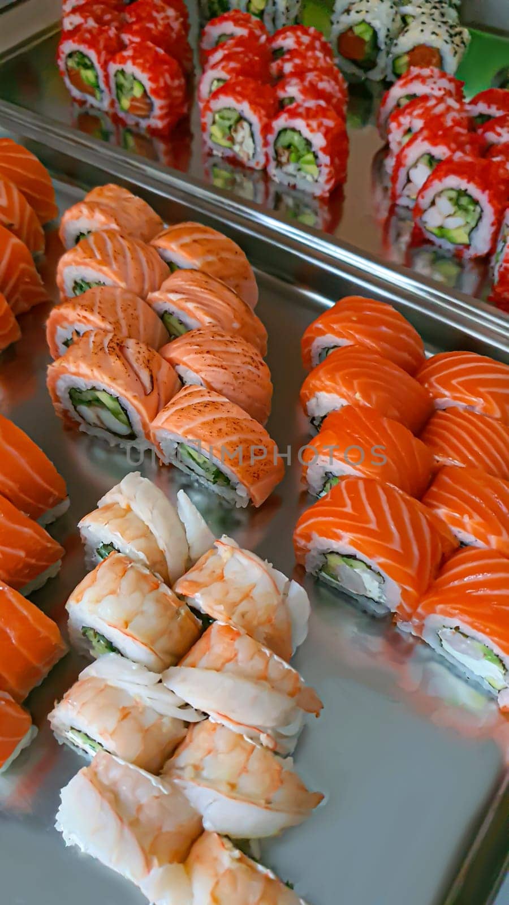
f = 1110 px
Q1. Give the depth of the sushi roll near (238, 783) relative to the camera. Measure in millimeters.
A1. The depth is 348mm.

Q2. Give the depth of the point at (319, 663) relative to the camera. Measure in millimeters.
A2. The depth is 405mm.

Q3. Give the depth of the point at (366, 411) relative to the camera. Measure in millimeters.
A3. The depth is 408mm.

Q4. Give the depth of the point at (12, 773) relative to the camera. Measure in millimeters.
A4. The depth is 377mm.

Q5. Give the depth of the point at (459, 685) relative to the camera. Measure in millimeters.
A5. The depth is 397mm.

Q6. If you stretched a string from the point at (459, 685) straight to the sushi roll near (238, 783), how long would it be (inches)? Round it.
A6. Close to 4in.

